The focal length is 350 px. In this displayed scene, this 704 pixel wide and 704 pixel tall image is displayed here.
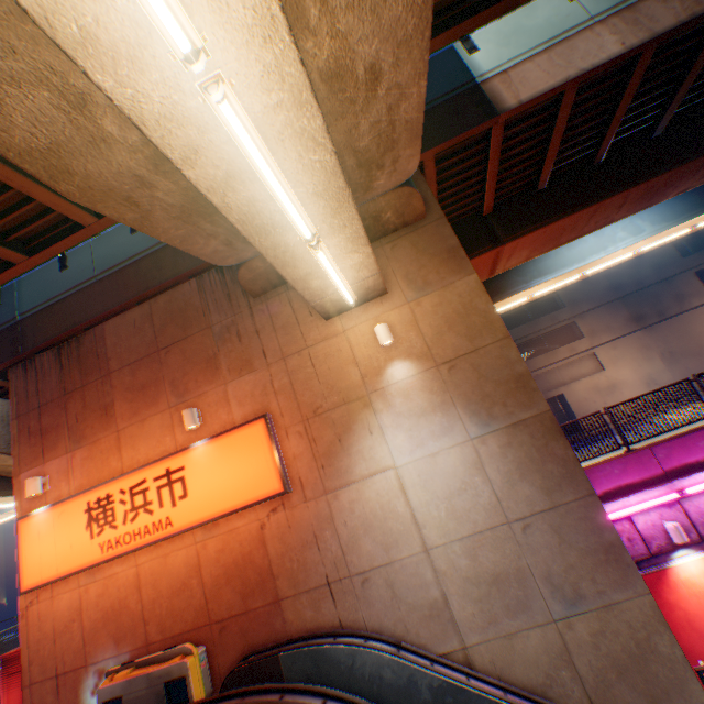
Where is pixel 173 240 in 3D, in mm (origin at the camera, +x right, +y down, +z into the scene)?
(-2852, -1782, 5617)

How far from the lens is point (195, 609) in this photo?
23.1 ft

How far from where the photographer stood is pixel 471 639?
5.83m

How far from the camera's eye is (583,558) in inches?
225

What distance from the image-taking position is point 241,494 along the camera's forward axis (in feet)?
23.5

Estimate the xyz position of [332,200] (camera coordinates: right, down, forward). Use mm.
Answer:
(-249, -1957, 4555)

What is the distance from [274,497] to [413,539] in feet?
9.07

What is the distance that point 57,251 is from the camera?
7.30 metres

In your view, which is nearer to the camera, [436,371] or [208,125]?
[208,125]

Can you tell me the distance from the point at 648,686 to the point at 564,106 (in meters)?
11.4

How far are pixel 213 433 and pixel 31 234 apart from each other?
551 centimetres

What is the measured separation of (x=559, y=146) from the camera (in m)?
10.0

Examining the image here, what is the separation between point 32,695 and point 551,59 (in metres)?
18.0

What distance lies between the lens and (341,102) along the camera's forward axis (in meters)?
4.26

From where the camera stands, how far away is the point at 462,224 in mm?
11383

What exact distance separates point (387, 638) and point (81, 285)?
37.6ft

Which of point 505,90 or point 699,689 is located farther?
point 505,90

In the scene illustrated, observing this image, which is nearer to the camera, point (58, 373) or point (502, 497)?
point (502, 497)

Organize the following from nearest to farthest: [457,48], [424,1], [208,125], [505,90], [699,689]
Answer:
[208,125], [424,1], [699,689], [505,90], [457,48]

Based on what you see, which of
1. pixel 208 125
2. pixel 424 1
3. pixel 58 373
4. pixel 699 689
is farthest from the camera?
pixel 58 373

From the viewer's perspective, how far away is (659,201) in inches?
470

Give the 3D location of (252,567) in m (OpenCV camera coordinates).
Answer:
(-1.97, 4.26, 6.97)

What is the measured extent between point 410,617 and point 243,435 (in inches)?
180
